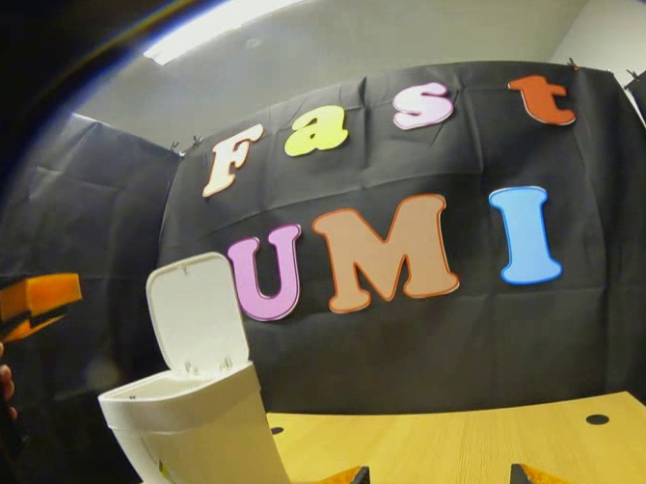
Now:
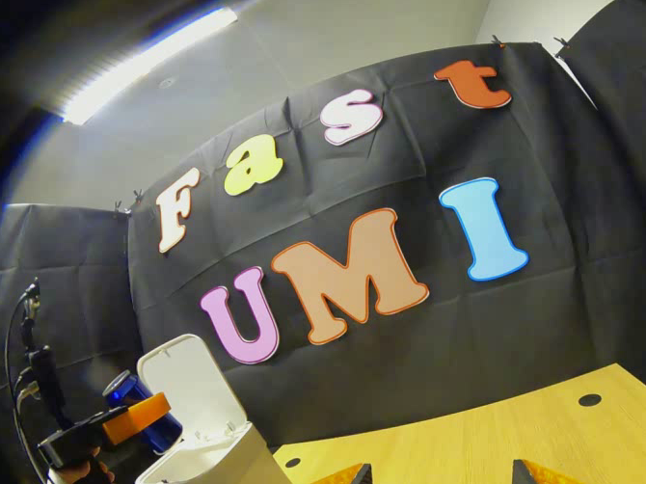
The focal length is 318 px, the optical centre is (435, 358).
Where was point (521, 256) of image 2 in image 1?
[555, 268]
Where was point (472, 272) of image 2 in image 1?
[506, 273]
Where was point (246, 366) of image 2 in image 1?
[256, 322]
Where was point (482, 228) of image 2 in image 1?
[524, 233]
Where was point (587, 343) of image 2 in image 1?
[601, 365]
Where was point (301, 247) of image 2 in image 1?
[346, 213]
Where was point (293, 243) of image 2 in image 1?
[339, 208]
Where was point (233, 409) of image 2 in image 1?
[238, 345]
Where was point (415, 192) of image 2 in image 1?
[467, 186]
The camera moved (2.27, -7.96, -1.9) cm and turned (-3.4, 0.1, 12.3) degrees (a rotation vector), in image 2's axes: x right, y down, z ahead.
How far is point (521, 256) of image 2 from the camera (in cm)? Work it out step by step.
Same point in image 1: (555, 268)
Lens distortion: too large to triangulate
Depth by eye ~ 73.6 cm
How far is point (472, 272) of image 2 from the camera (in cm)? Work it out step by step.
Same point in image 1: (506, 273)
Lens distortion: too large to triangulate
Depth by eye ~ 76.1 cm
